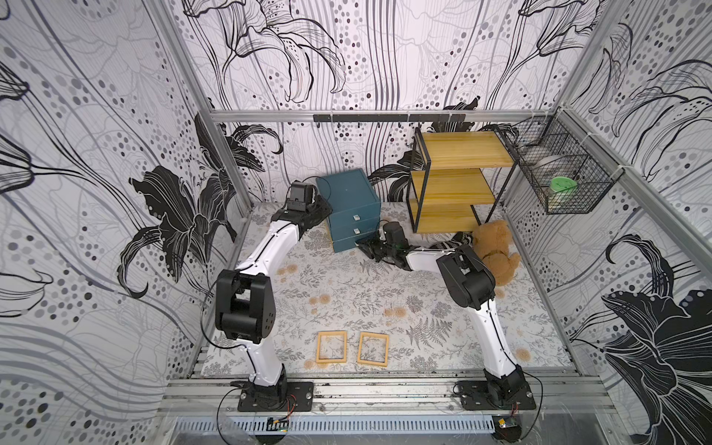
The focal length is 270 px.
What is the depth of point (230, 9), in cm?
72.0
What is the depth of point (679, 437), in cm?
57.9
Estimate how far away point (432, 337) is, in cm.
85.7
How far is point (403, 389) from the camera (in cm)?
76.8
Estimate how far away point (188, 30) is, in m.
0.756
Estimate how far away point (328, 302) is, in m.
0.937
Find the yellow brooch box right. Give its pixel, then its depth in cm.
(373, 348), 84.0 cm
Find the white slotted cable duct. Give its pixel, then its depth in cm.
(184, 425), 72.0 cm
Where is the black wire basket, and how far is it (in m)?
(563, 165), 0.802 m
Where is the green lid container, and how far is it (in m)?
(558, 184), 0.809 m
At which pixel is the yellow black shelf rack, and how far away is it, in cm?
(457, 180), 108.2 cm
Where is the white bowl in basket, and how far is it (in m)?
(544, 160), 0.835 m
